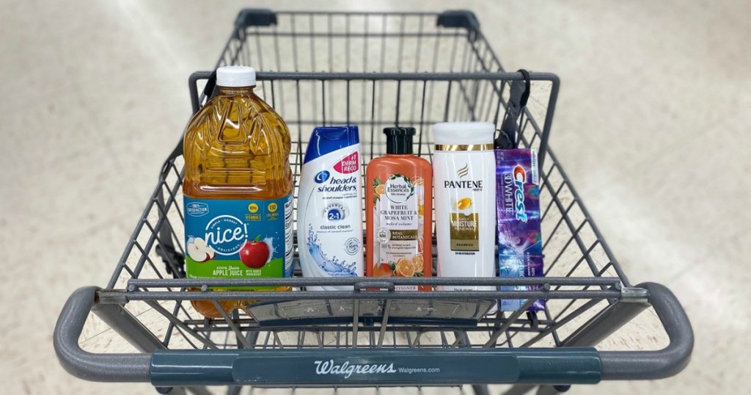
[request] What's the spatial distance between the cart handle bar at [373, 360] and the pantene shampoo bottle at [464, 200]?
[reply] About 0.21 m.
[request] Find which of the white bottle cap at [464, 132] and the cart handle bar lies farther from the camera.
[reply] The white bottle cap.
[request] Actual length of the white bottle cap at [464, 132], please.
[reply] About 0.06 m.
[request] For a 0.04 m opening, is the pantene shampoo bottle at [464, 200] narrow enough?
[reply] Nope.
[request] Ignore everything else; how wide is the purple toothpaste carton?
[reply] About 0.04 m.
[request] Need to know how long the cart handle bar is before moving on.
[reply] About 0.54 m.
